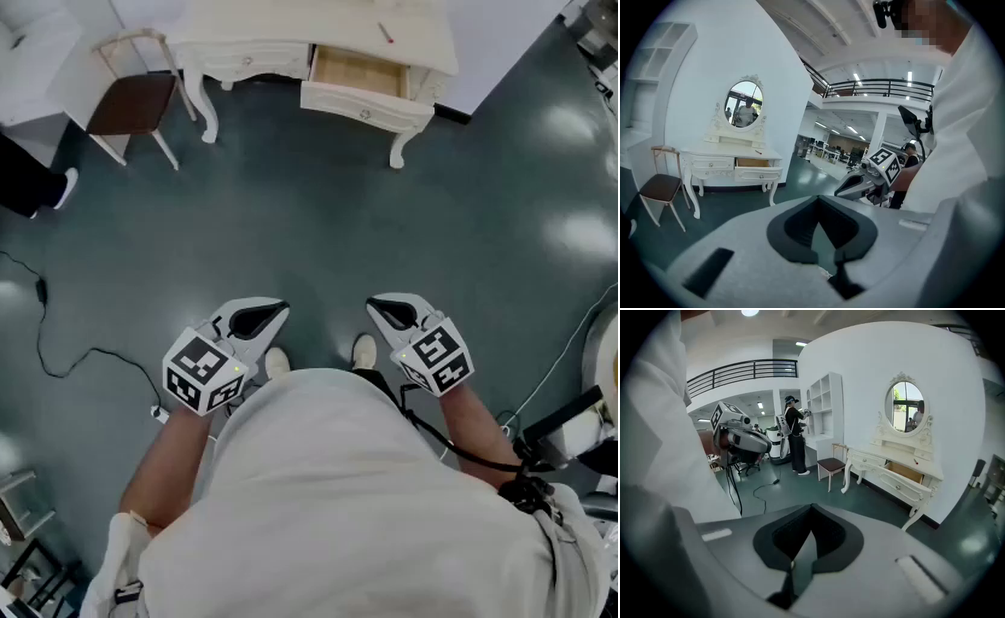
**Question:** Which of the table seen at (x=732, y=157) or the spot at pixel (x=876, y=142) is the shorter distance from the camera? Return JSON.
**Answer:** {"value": "table seen at (x=732, y=157)"}

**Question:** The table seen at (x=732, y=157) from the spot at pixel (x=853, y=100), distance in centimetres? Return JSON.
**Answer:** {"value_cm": 383.7}

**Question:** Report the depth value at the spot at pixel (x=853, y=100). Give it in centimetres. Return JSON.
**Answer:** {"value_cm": 299.6}

